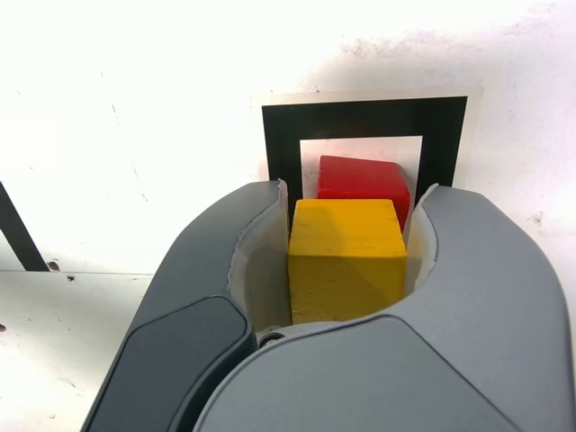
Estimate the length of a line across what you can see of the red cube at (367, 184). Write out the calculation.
Actual size ≈ 4.7 cm
Edge pixels: (319, 166), (410, 201)
Size in the image = √((410 - 319)² + (201 - 166)²) = 97 px
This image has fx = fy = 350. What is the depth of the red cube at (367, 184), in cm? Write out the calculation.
Depth = focal length · actual size / size in the image = 350 · 4.7 / 97 = 17.0 cm
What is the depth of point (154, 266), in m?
0.24
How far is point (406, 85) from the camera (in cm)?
16.3
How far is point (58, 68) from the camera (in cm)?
17.8
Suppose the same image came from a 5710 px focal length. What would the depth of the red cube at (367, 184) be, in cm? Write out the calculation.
Depth = focal length · actual size / size in the image = 5710 · 4.7 / 97 = 276.7 cm
